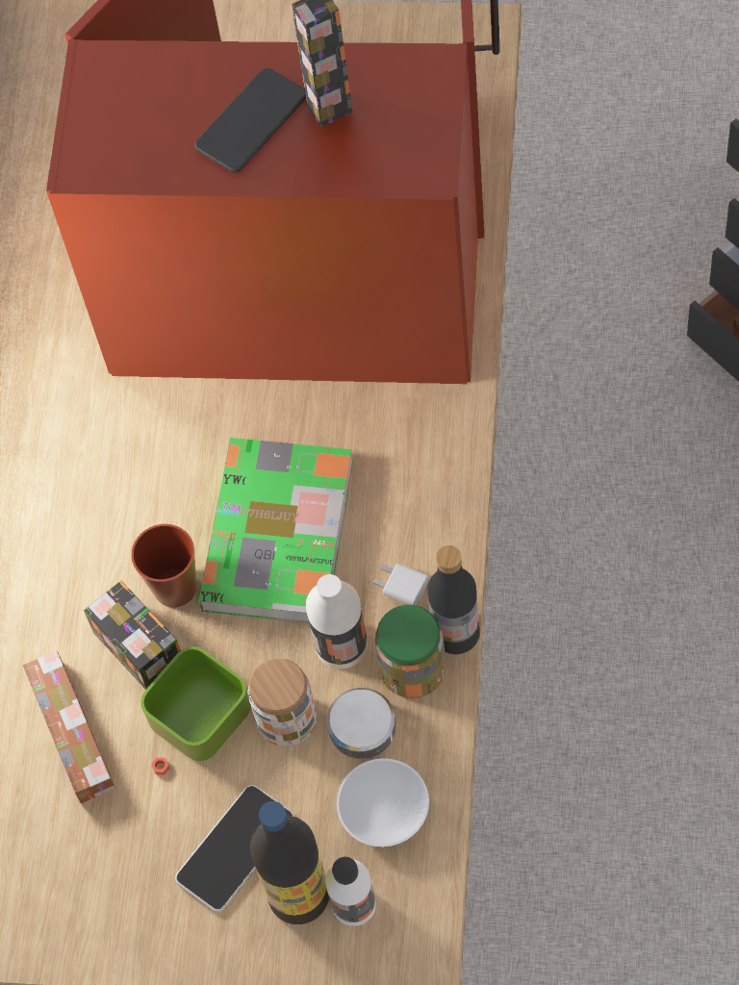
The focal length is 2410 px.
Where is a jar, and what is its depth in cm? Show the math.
Position in the image: (282, 702)
Edges: (252, 709), (312, 694)
Apparent size = √((312 − 252)² + (709 − 694)²) = 62 px
Real size ≈ 7.5 cm
Distance = focal length × real size / apparent size = 2410 × 7.5 / 62 = 291.5 cm
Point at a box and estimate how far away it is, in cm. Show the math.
Position in the image: (68, 727)
Edges: (40, 658), (97, 796)
Apparent size = √((97 − 40)² + (796 − 658)²) = 149 px
Real size ≈ 19.5 cm
Distance = focal length × real size / apparent size = 2410 × 19.5 / 149 = 315.4 cm
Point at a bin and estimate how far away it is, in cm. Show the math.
Position in the image: (195, 703)
Edges: (166, 739), (227, 667)
Apparent size = √((227 − 166)² + (739 − 667)²) = 94 px
Real size ≈ 11.8 cm
Distance = focal length × real size / apparent size = 2410 × 11.8 / 94 = 302.5 cm
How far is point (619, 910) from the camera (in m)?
3.71
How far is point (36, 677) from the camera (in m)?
3.05
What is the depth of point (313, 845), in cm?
276.8
